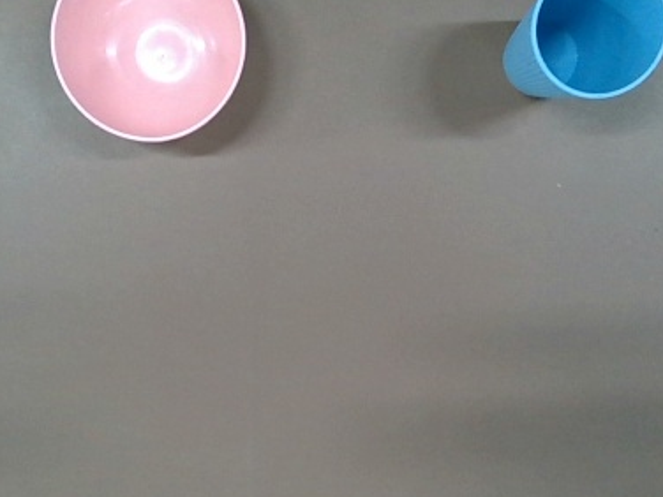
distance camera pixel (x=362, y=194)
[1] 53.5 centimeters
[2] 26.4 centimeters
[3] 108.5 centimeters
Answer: 1
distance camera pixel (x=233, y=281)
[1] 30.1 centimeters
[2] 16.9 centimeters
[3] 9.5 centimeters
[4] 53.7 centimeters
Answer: 4
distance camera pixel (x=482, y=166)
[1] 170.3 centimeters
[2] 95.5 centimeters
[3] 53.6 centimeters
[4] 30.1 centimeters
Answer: 3
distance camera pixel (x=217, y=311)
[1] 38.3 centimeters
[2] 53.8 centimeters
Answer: 2
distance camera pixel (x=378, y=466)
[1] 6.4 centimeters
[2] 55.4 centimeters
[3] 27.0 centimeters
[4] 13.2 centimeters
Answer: 2
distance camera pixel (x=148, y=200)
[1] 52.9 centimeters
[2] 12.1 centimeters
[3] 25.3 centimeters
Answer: 1
